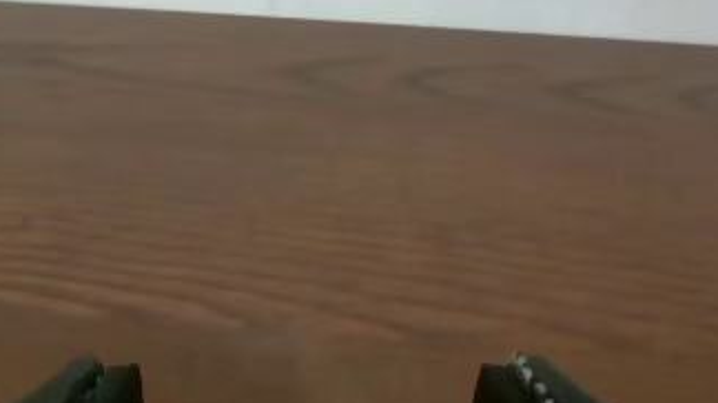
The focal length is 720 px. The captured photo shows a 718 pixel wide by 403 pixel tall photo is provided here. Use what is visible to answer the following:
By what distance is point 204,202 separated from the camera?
0.394 m

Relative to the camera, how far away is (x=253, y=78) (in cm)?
51.1

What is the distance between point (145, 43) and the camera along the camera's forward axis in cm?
54.5

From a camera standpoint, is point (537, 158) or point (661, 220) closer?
point (661, 220)

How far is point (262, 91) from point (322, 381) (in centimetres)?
25.0

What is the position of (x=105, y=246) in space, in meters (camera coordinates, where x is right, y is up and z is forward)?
(-0.129, -0.023, 0.359)

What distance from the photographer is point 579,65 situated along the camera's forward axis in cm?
57.0

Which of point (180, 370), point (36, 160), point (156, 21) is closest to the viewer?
point (180, 370)

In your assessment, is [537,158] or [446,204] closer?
[446,204]

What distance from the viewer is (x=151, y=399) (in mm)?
291

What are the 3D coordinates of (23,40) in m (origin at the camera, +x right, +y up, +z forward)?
(-0.261, 0.124, 0.534)

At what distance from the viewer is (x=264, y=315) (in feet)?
1.089

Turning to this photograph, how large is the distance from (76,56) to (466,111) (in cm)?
29.0

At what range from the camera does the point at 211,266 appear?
0.354 m

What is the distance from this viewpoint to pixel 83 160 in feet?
1.369

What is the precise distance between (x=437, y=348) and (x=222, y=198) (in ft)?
0.485

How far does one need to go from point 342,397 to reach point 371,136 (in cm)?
20.3

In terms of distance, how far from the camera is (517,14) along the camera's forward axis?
599mm

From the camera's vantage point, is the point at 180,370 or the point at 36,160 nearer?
the point at 180,370

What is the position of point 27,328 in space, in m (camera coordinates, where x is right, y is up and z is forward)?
(-0.146, -0.056, 0.313)

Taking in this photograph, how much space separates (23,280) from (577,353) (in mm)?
257

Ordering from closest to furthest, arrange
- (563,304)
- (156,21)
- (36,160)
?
1. (563,304)
2. (36,160)
3. (156,21)

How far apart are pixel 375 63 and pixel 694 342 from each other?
0.301 metres
